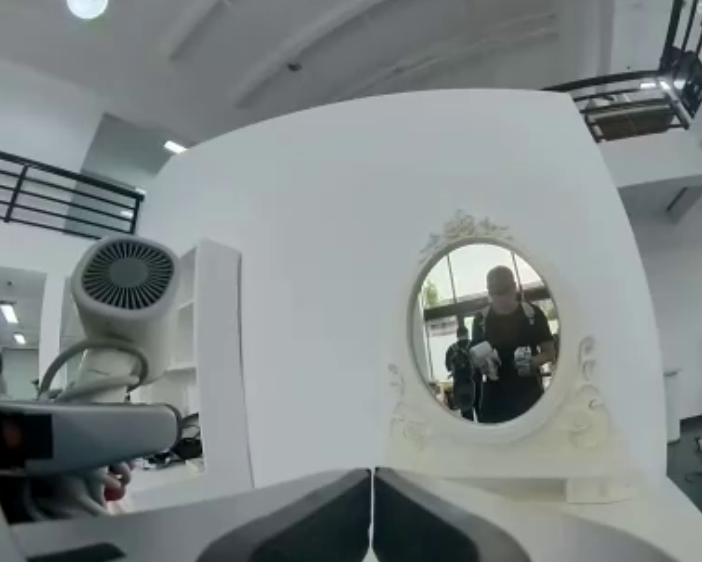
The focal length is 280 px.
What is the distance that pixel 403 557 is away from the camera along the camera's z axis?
0.064m

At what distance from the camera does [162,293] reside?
15.3cm

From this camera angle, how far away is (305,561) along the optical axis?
0.183ft

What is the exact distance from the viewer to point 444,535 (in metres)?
0.054

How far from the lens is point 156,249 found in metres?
0.169

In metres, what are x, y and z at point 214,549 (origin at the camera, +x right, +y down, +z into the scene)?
(-0.033, 0.058, 0.042)

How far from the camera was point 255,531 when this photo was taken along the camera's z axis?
0.052m

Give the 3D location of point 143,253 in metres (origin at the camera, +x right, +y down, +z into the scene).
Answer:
(-0.132, -0.022, 0.163)

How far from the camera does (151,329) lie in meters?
0.146

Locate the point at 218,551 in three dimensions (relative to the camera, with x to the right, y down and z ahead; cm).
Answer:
(-3.2, 5.8, 4.2)

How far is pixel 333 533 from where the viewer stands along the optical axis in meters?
0.067

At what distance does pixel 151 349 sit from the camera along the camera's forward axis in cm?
15.2
